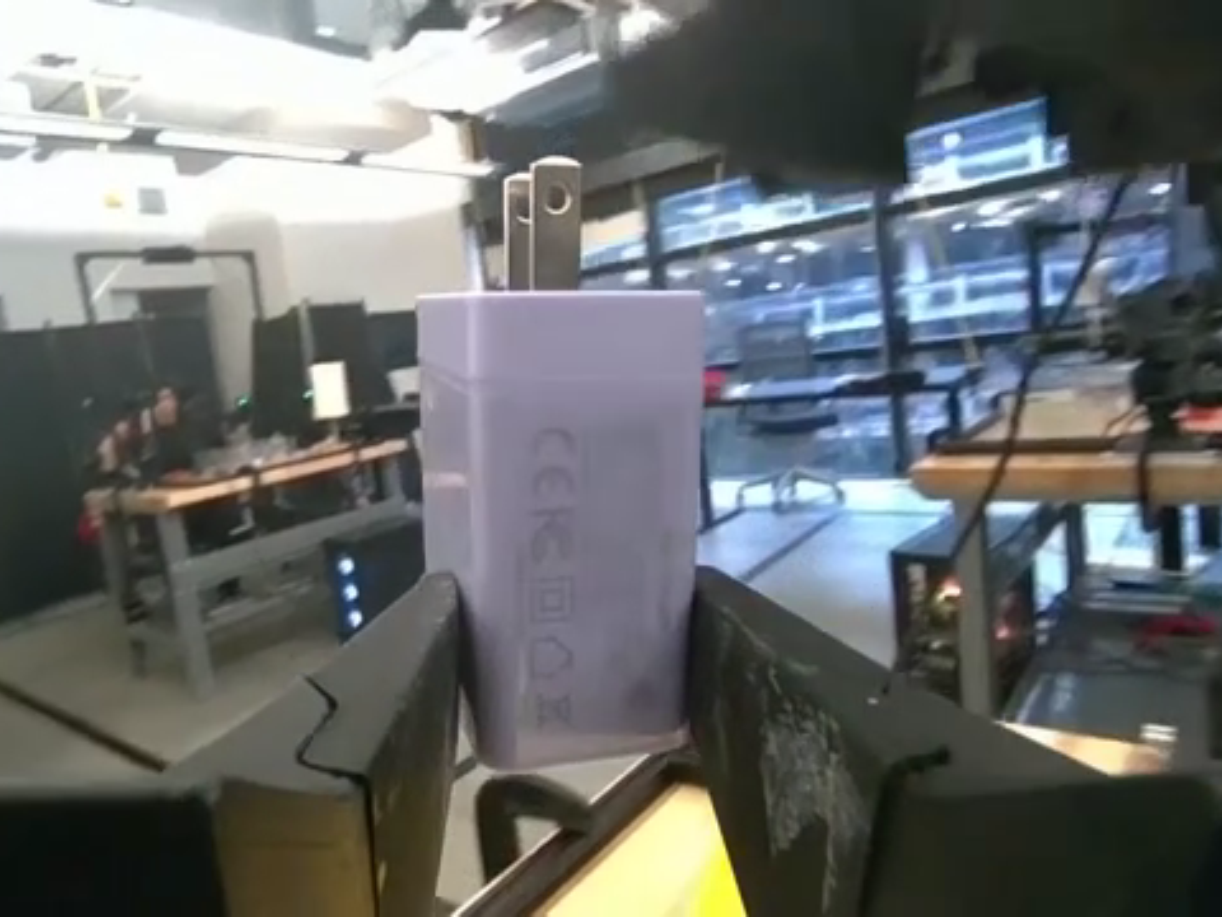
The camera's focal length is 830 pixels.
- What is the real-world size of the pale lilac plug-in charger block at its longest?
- Around 0.053 m.
